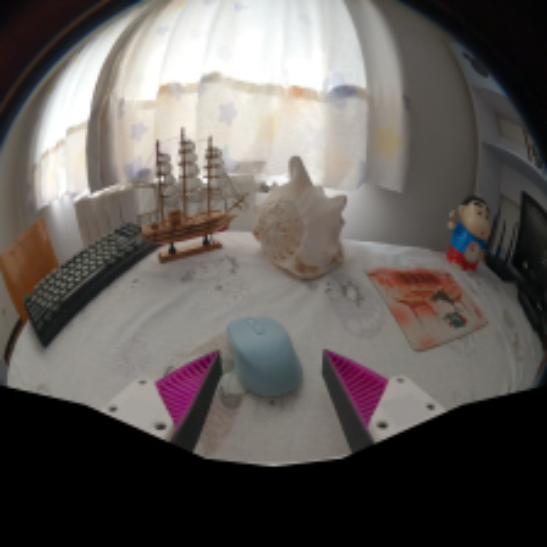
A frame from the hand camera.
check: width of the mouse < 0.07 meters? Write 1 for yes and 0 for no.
1
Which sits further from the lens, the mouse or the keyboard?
keyboard
